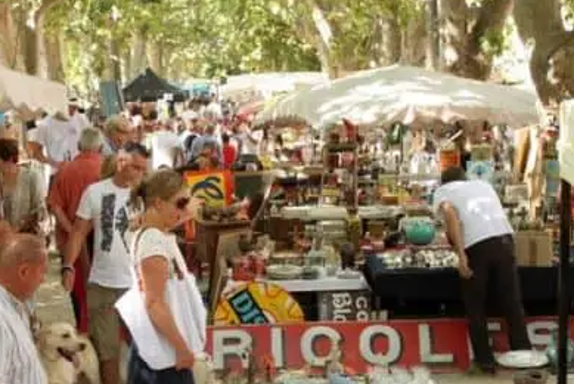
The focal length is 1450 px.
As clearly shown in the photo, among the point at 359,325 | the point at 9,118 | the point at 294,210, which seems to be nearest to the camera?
the point at 359,325

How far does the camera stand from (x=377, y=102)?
1491 centimetres

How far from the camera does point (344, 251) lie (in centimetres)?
1274

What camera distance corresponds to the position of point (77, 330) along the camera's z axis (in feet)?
34.3

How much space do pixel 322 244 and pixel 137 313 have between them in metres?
6.72

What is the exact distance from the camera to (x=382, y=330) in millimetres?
10559

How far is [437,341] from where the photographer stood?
11006 millimetres

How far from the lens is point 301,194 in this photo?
19622mm

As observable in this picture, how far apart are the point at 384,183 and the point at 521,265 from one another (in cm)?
845

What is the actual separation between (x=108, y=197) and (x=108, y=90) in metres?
25.0

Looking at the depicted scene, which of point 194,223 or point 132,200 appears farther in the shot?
point 194,223

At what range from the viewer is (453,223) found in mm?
10668

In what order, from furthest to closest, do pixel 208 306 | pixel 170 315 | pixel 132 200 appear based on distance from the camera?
pixel 208 306
pixel 132 200
pixel 170 315

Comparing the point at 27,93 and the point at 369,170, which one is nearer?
the point at 27,93

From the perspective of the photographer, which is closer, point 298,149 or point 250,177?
point 250,177

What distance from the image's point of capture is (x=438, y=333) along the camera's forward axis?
11017 millimetres

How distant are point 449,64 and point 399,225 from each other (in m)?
10.0

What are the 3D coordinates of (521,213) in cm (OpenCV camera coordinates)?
(234, 22, 1474)

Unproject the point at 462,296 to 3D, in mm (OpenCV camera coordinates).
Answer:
(1304, 775, 10902)

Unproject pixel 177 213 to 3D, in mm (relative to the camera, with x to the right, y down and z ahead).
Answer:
(-509, 100, 6762)

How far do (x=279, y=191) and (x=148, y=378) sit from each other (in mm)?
12500

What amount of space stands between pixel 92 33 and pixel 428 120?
29701 mm

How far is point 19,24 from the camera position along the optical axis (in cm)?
3376
